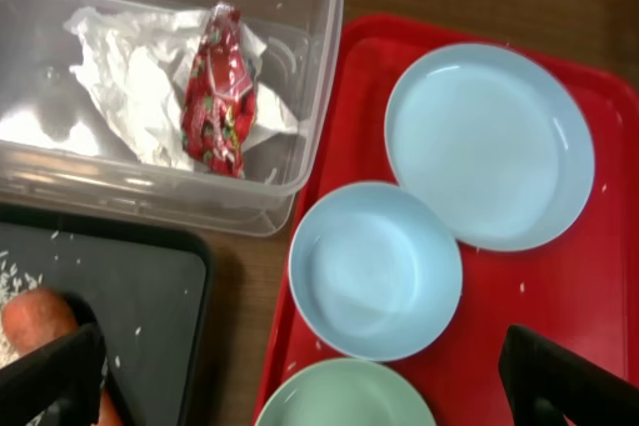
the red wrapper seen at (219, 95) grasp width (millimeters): 49
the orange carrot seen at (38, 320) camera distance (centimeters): 25.1
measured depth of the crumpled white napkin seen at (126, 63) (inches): 11.6
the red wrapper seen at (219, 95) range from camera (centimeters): 31.1
